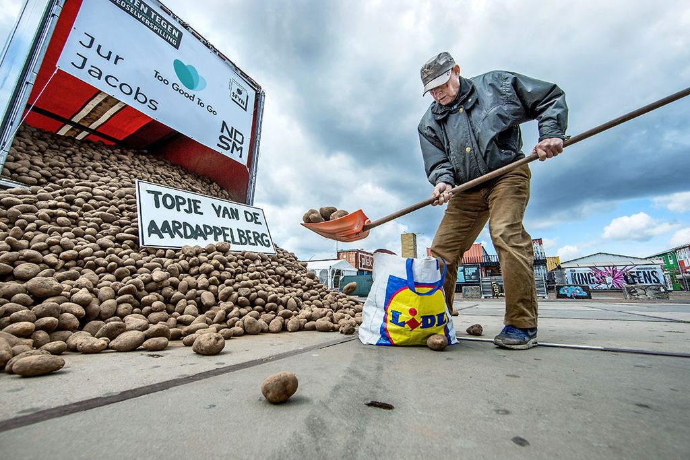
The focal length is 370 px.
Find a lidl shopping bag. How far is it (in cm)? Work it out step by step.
Location: (405, 302)
Opposite edges: (391, 344), (420, 258)
Apparent size = sqrt((420 - 391)^2 + (344 - 258)^2) = 91 px
Physical size ≈ 39.1 cm
Distance = focal length * physical size / apparent size = 370 * 39.1 / 91 = 159.0 cm
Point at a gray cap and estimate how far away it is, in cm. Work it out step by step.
Location: (436, 71)
Opposite edges: (422, 94), (450, 53)
Apparent size = sqrt((450 - 422)^2 + (94 - 53)^2) = 50 px
Physical size ≈ 23.8 cm
Distance = focal length * physical size / apparent size = 370 * 23.8 / 50 = 176.1 cm
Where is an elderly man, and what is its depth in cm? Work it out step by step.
Location: (478, 151)
Opposite edges: (447, 52), (507, 346)
Apparent size = sqrt((507 - 447)^2 + (346 - 52)^2) = 300 px
Physical size ≈ 140.1 cm
Distance = focal length * physical size / apparent size = 370 * 140.1 / 300 = 172.8 cm
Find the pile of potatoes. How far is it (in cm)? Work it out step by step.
Location: (323, 214)
Opposite edges: (302, 218), (348, 212)
Apparent size = sqrt((348 - 302)^2 + (218 - 212)^2) = 46 px
Physical size ≈ 27.2 cm
Distance = focal length * physical size / apparent size = 370 * 27.2 / 46 = 218.8 cm
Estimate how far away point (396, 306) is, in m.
1.594
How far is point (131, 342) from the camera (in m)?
1.391
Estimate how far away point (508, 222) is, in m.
1.602
